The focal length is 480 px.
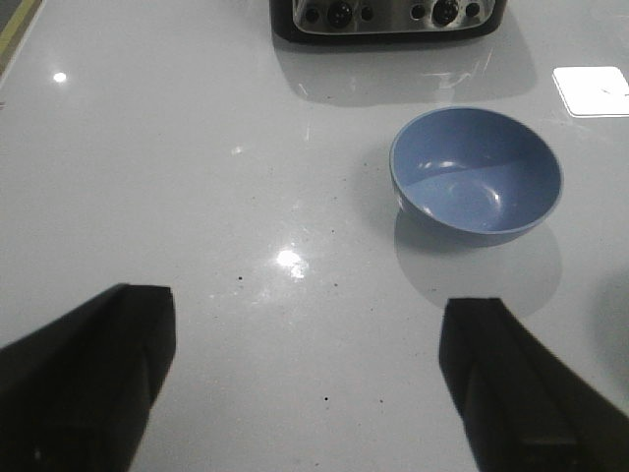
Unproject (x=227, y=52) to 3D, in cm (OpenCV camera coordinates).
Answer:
(-10.4, -19.1, 57.2)

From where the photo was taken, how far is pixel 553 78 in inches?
20.95

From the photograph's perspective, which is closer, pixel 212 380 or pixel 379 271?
pixel 212 380

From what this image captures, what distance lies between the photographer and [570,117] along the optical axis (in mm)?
496

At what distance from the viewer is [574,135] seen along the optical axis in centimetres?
48.2

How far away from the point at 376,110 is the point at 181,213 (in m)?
0.228

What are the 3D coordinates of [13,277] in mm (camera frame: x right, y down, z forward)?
(-247, 52, 398)

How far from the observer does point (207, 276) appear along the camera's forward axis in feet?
1.296

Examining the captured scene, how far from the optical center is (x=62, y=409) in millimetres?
73

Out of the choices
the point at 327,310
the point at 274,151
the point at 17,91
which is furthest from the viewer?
the point at 17,91

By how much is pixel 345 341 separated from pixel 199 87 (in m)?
0.331

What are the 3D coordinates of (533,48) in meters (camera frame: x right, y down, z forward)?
(0.253, -0.192, 0.564)

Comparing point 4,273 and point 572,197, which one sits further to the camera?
point 572,197

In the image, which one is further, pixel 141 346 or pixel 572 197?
pixel 572 197

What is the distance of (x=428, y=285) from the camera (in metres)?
0.388

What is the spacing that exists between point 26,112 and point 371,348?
43.5cm

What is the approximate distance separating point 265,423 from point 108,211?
235 millimetres

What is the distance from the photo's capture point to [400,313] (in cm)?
37.4

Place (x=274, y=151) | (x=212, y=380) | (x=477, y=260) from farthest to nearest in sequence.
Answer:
(x=274, y=151)
(x=477, y=260)
(x=212, y=380)

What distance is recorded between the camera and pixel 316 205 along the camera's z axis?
437mm

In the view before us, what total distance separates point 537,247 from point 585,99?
0.205 meters

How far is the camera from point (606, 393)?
0.337 meters

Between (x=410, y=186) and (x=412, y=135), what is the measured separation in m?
0.047
